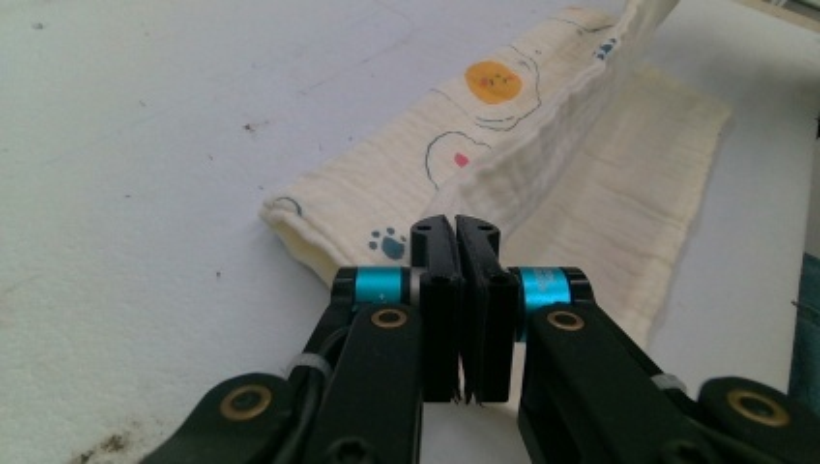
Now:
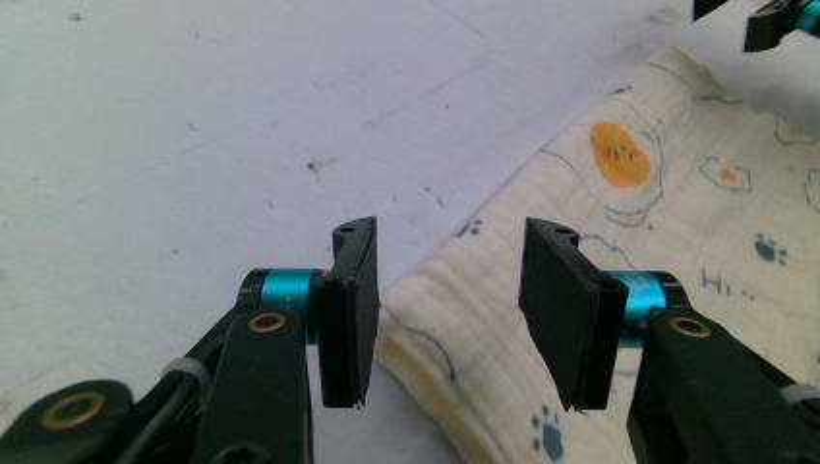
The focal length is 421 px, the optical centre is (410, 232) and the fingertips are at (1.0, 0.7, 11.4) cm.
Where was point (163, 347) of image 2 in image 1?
[116, 264]
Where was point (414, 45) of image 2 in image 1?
[345, 29]
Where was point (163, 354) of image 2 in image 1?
[120, 270]
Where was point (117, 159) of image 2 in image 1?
[76, 131]
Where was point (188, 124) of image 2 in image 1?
[139, 102]
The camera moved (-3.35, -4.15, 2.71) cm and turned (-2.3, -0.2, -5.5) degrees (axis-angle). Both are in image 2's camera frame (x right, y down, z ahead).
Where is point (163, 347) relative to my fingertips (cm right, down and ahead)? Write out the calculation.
In image 1: (116, 264)
Lens distortion: small
Corrected for the turn = (116, 264) rotated by (2.3, 0.2, 5.5) degrees = (118, 219)
Shift in y = 219 - 347 = -128 px
Pixels from centre = 219 - 232 = -13 px
Depth = (focal length × move down - pixels from centre × move ahead) / shift = (421 × (-4.15) - (-13) × 2.71) / (-128) = (-1747.15 - (-35.23)) / (-128) = -1711.92 / (-128) = 13.4 cm
Right of the camera = (x - centre x) × depth / focal length = (163 - 410) × 13.4 / 421 = -7.9 cm
Down from the camera = (y - centre y) × depth / focal length = (347 - 232) × 13.4 / 421 = 3.7 cm
From the fingertips = (right, down, depth) - fingertips = (-7.9, 3.7, 13.4) - (1.0, 0.7, 11.4) = (-8.9, 3.0, 2.0) cm
Between the fingers? no
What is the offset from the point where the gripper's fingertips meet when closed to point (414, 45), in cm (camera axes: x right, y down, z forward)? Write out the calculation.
In image 1: (345, 29)
Lens distortion: small
Corrected for the turn = (345, 29) rotated by (2.3, 0.2, 5.5) degrees = (366, 2)
Shift in x = 366 - 414 = -48 px
Pixels from centre = 366 - 410 = -44 px
Depth = (focal length × move right - pixels from centre × move ahead) / shift = (421 × (-3.35) - (-44) × 2.71) / (-48) = (-1410.35 - (-119.24)) / (-48) = -1291.11 / (-48) = 26.9 cm
Right of the camera = (x - centre x) × depth / focal length = (414 - 410) × 26.9 / 421 = 0.3 cm
Down from the camera = (y - centre y) × depth / focal length = (45 - 232) × 26.9 / 421 = -11.9 cm
From the fingertips = (right, down, depth) - fingertips = (0.3, -11.9, 26.9) - (1.0, 0.7, 11.4) = (-0.7, -12.6, 15.5) cm
Between the fingers? no
